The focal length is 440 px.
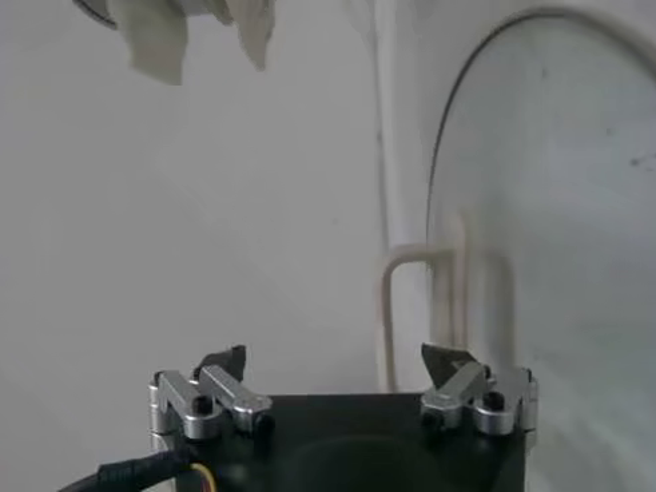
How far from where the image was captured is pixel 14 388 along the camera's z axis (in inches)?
23.34

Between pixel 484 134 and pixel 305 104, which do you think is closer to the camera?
pixel 484 134

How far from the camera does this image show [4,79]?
547 millimetres

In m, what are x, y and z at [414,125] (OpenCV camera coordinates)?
(0.079, -0.111, 0.406)

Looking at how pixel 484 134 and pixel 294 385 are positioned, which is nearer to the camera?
pixel 484 134

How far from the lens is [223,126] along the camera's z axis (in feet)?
1.88

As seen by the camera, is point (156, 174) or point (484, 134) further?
point (156, 174)

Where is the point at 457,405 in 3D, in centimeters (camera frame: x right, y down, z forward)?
(4.5, 5.5, 15.2)

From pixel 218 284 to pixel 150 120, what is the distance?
232 mm

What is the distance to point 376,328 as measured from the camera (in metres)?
0.61

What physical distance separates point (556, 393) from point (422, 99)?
0.26 metres

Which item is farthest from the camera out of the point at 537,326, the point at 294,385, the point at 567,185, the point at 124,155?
the point at 294,385

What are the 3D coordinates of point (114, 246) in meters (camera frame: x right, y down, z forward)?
(-0.289, 0.001, 0.581)

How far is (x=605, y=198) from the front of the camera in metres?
0.16

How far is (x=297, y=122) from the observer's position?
57.7 centimetres

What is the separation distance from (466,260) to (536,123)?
0.384 ft

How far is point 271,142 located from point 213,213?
0.12 meters

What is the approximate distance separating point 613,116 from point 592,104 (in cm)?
1.2

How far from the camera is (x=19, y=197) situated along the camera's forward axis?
0.56 meters

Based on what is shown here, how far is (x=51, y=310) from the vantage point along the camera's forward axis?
585mm

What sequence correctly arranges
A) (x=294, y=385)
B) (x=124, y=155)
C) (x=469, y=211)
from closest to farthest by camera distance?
(x=469, y=211) → (x=124, y=155) → (x=294, y=385)

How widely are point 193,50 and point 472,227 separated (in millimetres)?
450

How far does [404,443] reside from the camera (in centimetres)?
14.1
